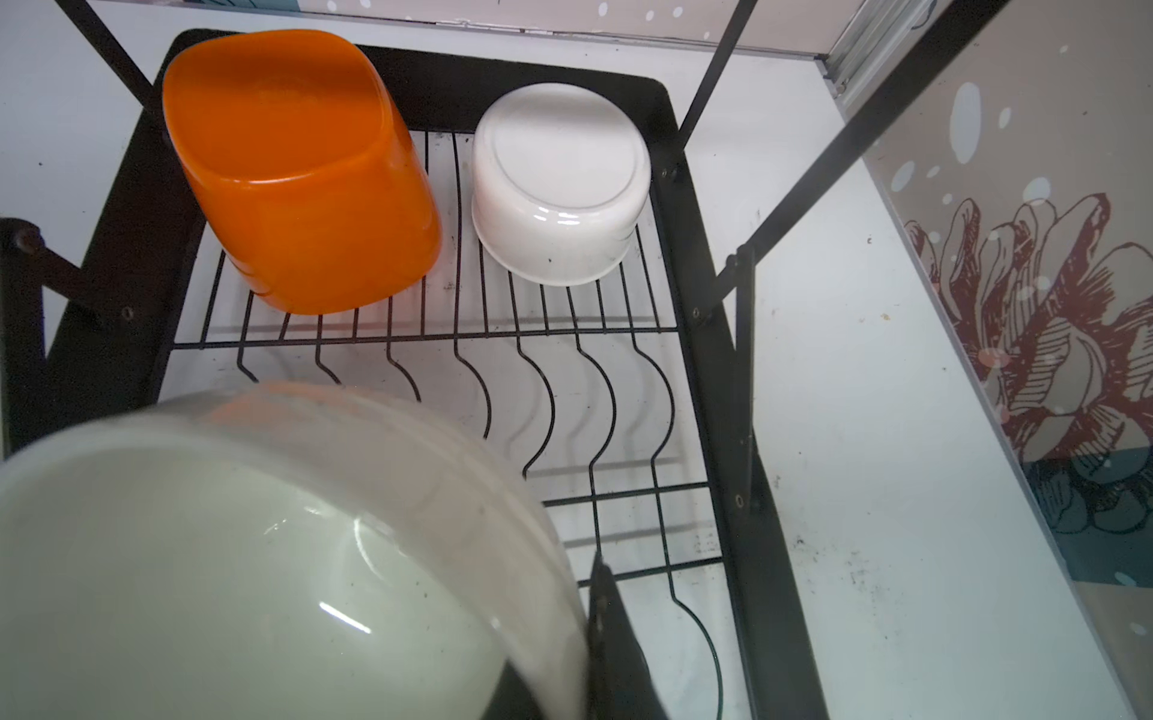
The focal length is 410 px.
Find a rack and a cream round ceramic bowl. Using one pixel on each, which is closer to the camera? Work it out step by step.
Rack: at (138, 326), depth ≈ 18.1 cm
Cream round ceramic bowl: at (562, 168), depth ≈ 21.6 cm
Depths: 18.1 < 21.6
Closer: rack
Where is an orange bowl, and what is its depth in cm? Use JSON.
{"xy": [286, 126], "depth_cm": 16.7}
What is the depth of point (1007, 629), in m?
0.248
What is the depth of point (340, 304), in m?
0.214
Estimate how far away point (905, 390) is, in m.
0.300
